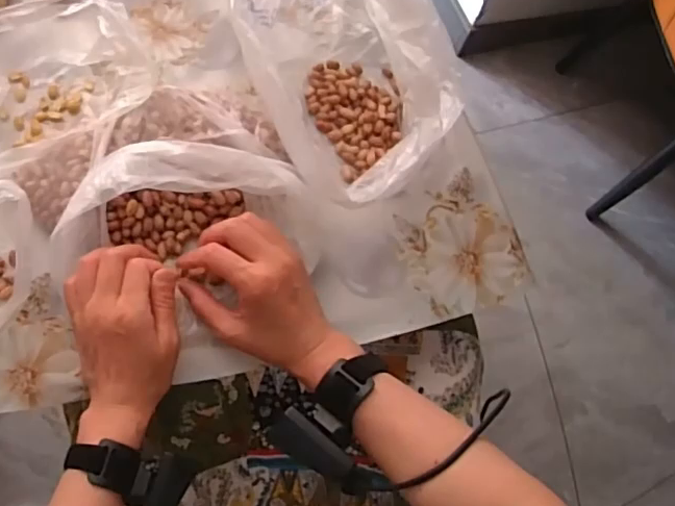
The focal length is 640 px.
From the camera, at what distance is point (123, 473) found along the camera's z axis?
1.388ft

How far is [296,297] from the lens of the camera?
46.8 centimetres

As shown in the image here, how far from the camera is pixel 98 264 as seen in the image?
44.9cm

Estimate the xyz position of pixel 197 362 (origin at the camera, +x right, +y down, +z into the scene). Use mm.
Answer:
(-106, 87, 489)

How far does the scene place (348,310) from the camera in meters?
0.535

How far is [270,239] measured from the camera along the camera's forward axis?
0.475 metres

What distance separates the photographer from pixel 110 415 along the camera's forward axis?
0.435 m

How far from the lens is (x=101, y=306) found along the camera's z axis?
1.424 ft

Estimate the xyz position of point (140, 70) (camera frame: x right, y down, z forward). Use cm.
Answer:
(-16.4, -15.6, 50.9)

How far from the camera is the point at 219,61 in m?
0.594

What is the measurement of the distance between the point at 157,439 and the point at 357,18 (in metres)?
0.450

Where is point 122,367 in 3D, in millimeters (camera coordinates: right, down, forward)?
(-151, 84, 438)

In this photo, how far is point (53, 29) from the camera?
56.0cm
